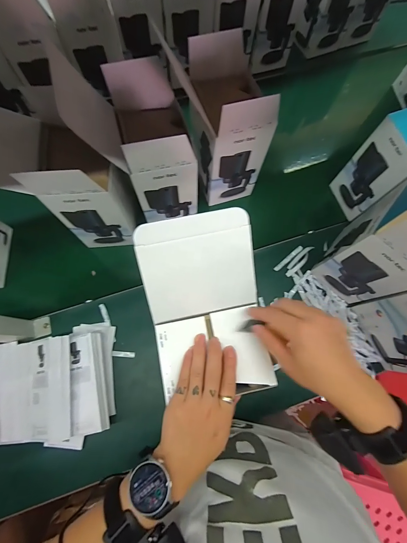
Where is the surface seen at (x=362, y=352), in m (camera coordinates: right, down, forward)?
(0.353, 0.179, 0.590)

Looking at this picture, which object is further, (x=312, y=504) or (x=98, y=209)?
(x=98, y=209)

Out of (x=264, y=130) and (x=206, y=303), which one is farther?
(x=264, y=130)

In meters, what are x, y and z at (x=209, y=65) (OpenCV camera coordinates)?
(0.011, -0.370, 0.478)

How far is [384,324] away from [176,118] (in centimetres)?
56.9

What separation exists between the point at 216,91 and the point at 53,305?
79.3 cm

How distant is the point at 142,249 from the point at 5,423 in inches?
18.51

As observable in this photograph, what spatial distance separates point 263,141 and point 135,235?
1.116 feet

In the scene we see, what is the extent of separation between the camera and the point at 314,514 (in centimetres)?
27.3

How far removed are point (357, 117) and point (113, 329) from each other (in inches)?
64.64

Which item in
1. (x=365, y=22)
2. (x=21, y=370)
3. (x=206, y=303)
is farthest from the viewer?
(x=365, y=22)

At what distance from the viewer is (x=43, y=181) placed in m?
0.39

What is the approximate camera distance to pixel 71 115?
341 millimetres

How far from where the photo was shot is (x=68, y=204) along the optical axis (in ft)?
1.50

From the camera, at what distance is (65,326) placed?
589 millimetres

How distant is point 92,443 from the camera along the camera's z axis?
0.60 metres

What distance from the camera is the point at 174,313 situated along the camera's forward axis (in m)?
0.36

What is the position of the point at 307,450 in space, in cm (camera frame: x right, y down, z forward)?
(16.5, 28.3, 42.3)

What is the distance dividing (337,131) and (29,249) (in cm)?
167.5

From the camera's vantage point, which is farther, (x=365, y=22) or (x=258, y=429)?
(x=365, y=22)

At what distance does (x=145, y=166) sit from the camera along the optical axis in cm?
42.6

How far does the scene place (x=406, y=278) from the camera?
1.407ft

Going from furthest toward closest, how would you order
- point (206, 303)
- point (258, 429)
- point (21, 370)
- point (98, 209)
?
point (21, 370) > point (98, 209) > point (258, 429) > point (206, 303)
